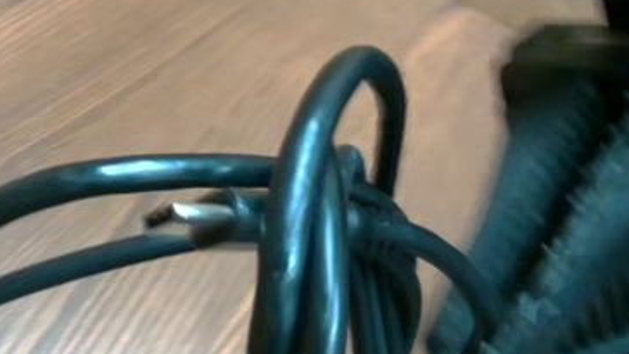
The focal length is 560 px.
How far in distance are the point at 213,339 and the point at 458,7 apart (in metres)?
0.67

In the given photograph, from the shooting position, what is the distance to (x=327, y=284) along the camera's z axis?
0.230 feet

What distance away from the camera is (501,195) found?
138 millimetres

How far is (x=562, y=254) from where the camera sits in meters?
0.12

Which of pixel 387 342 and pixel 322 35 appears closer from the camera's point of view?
pixel 387 342

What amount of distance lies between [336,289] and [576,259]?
6.8cm

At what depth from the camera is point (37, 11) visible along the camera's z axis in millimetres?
568

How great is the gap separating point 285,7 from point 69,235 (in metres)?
0.43

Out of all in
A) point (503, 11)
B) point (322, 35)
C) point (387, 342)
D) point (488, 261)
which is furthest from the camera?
point (503, 11)

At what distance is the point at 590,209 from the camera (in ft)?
0.40

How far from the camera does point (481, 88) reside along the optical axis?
0.72 meters

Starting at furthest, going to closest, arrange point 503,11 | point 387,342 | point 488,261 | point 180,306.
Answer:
point 503,11
point 180,306
point 488,261
point 387,342

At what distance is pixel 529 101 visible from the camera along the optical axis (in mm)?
153

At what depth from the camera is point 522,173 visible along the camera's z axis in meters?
0.14

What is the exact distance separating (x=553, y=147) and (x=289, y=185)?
0.290ft

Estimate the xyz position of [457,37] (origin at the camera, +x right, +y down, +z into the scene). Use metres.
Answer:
(0.194, -0.192, 0.802)

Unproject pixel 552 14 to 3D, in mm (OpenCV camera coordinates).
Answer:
(339, -232, 846)

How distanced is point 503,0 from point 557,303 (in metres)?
0.83

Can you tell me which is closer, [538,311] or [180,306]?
[538,311]

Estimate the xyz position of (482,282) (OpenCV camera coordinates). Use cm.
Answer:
(3.6, 2.3, 12.3)

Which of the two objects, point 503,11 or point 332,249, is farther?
point 503,11

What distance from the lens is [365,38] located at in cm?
72.5

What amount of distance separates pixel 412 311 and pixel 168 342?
29.6 centimetres
